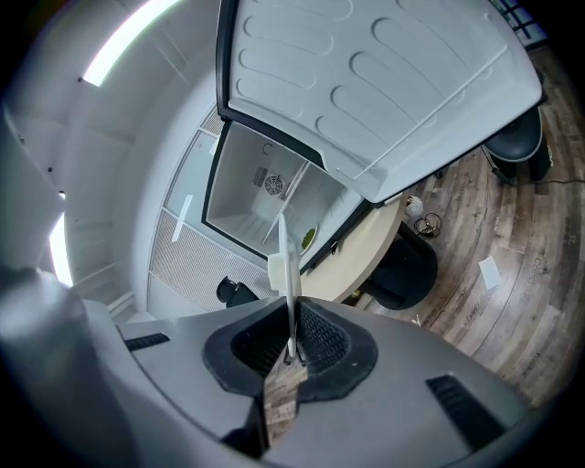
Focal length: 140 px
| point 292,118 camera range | 22.3 cm. |
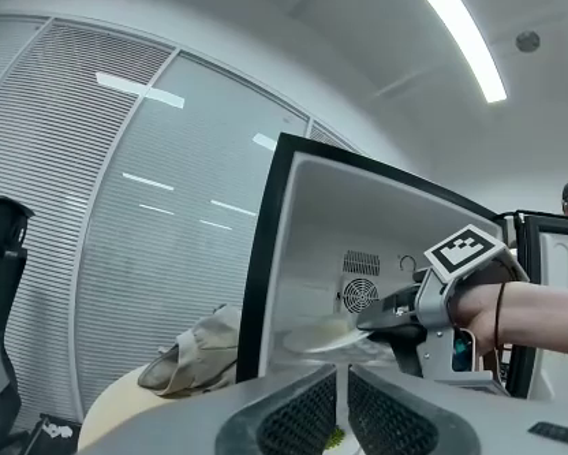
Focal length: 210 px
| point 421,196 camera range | 24.1 cm. |
